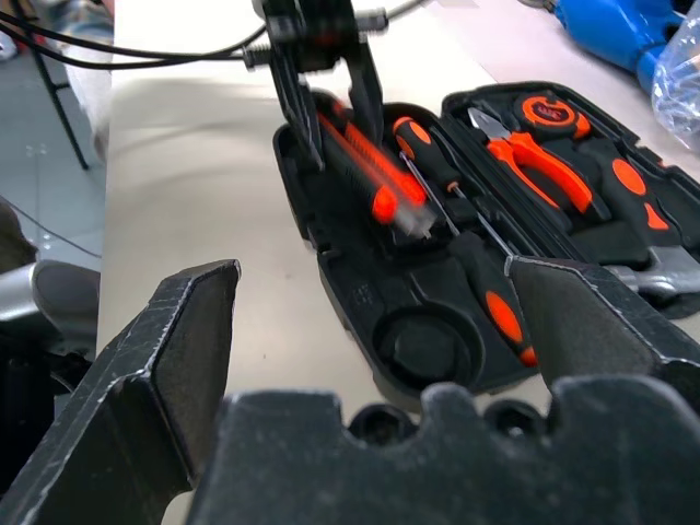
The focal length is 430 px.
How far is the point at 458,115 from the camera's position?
0.381 metres

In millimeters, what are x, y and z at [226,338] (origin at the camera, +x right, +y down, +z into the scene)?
(-24, 15, 87)

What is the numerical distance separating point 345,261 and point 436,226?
6.5cm

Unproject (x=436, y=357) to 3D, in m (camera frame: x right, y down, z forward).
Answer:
(0.048, 0.049, 0.225)

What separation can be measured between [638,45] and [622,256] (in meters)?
0.291

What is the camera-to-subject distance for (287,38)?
10.05 inches

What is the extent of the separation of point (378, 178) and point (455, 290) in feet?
0.265

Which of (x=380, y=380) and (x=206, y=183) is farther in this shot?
(x=206, y=183)

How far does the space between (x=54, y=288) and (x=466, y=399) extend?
1.392 feet

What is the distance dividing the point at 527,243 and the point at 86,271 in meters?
0.392

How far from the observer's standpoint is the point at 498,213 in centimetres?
28.7

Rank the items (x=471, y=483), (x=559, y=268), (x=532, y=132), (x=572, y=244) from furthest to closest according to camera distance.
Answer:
(x=532, y=132), (x=572, y=244), (x=559, y=268), (x=471, y=483)

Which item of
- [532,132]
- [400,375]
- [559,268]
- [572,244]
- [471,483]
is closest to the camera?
[471,483]

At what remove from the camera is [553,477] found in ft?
0.134

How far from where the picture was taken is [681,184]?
0.326 meters

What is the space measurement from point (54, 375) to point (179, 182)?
210mm

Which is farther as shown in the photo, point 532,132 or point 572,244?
point 532,132

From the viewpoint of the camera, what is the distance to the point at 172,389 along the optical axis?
61 mm

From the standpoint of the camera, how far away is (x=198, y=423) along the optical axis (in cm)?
6.7

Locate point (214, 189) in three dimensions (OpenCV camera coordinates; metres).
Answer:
(-0.097, -0.054, 0.319)

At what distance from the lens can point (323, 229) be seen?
279 millimetres

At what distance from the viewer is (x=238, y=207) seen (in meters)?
0.308
